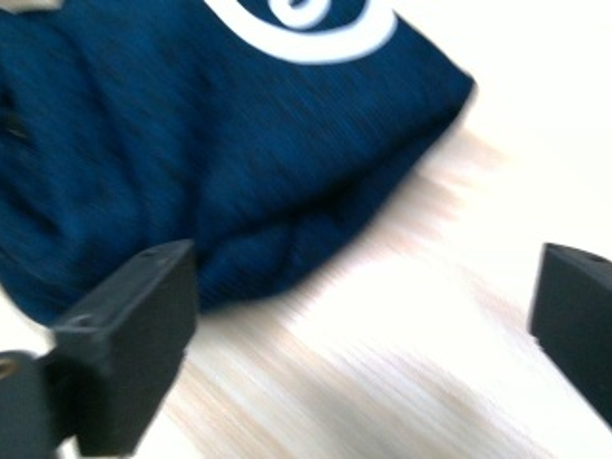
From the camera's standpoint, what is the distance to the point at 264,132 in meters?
0.136

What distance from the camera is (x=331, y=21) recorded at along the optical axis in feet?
0.476

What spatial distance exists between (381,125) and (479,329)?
7.5 centimetres

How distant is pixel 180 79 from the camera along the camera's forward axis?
140 mm

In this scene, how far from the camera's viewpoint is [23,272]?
0.427 feet

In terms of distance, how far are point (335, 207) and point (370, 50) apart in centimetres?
5.5

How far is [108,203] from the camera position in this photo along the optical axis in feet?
0.422

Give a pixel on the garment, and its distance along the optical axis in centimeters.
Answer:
(157, 123), 13.5 centimeters

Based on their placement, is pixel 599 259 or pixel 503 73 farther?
pixel 503 73

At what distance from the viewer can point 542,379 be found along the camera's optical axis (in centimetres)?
12.5

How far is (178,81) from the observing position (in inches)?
5.51

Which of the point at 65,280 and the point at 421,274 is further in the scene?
the point at 421,274

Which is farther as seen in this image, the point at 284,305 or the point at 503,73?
the point at 503,73

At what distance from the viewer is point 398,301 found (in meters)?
0.143

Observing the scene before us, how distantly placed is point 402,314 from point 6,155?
0.144m

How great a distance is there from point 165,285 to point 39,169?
9.0 cm

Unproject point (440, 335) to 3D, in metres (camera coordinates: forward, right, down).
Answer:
(0.135, 0.045, 0.035)

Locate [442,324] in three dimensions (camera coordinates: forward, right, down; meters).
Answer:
(0.137, 0.046, 0.032)
